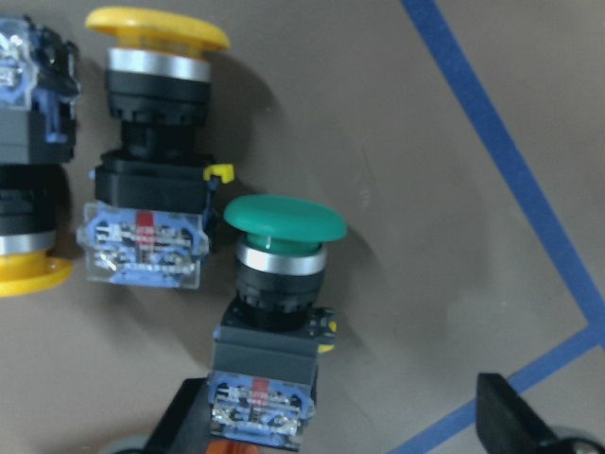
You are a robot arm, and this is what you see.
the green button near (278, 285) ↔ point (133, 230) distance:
4 centimetres
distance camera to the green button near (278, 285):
13 centimetres
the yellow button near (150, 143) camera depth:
12 centimetres
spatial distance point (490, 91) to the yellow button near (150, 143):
12 centimetres
